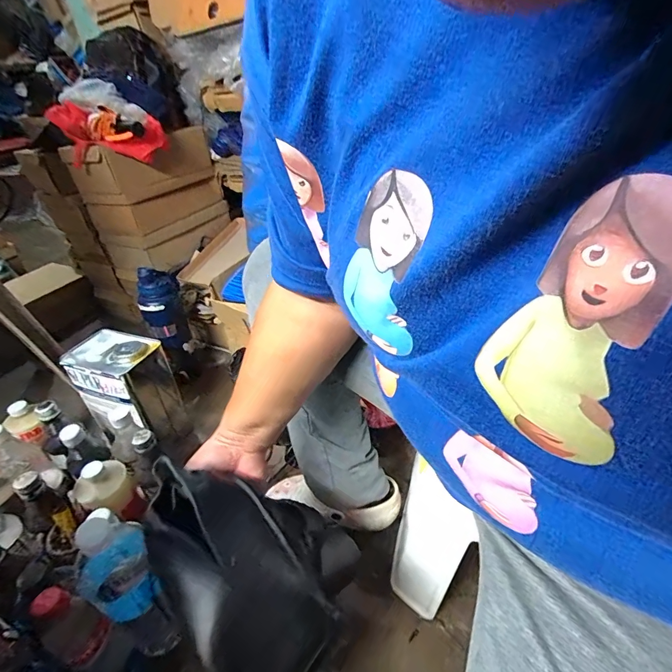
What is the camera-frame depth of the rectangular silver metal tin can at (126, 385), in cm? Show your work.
Edges: (102, 329), (169, 442)
True span parallel to the image plane ≈ 26.6 cm
Span in the image = √((169 - 102)² + (442 - 329)²) = 131 px
Focal length ≈ 380 px
Depth = focal length · true span / span in the image = 380 · 26.6 / 131 = 77.2 cm
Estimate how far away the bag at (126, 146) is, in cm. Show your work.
Edges: (46, 117), (167, 138)
True span parallel to the image plane ≈ 28.7 cm
Span in the image = √((167 - 46)² + (138 - 117)²) = 123 px
Depth = focal length · true span / span in the image = 380 · 28.7 / 123 = 88.7 cm
